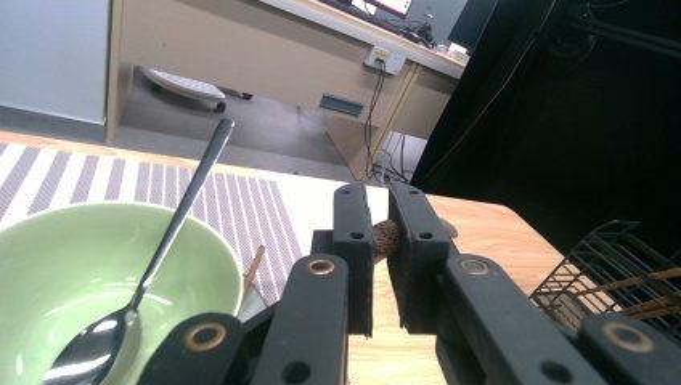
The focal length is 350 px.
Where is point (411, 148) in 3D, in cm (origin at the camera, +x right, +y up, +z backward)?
(42.6, 26.6, -210.6)

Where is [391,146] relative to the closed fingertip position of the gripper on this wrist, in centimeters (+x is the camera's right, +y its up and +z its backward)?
(29.2, 28.4, -200.4)

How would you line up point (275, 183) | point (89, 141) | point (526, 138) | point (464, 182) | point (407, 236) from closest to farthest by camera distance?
1. point (407, 236)
2. point (275, 183)
3. point (89, 141)
4. point (526, 138)
5. point (464, 182)

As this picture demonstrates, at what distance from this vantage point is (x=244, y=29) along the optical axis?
1.286 m

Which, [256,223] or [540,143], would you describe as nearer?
[256,223]

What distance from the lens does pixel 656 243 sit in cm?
106.1

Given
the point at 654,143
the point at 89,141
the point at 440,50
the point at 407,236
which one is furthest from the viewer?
the point at 440,50

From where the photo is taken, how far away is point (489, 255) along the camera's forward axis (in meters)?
0.494

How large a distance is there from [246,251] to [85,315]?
0.447ft

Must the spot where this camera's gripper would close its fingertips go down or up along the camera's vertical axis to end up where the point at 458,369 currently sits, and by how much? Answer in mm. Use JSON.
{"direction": "down", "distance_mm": 27}

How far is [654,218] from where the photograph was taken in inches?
42.20

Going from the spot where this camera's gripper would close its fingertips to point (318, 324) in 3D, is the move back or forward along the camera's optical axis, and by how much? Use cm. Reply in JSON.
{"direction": "back", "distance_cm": 5.8}

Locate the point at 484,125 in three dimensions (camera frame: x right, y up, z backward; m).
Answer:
(0.612, 0.285, -1.490)

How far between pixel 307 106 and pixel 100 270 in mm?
1416

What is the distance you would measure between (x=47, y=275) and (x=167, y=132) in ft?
4.973

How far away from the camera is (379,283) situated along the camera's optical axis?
356 mm

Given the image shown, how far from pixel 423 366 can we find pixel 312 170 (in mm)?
1541

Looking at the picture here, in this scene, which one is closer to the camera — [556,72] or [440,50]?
[556,72]

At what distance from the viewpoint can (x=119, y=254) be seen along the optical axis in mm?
212

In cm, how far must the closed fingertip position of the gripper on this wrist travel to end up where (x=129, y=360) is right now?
15.3

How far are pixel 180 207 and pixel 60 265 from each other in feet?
0.225

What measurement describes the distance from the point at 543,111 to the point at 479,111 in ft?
0.877

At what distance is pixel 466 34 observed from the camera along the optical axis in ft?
7.006

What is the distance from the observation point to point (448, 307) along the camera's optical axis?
0.073 metres

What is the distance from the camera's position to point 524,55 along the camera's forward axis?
1.337 m

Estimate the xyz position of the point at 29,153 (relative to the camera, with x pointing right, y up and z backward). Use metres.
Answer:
(-0.283, 0.036, -0.314)

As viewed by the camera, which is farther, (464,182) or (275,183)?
(464,182)
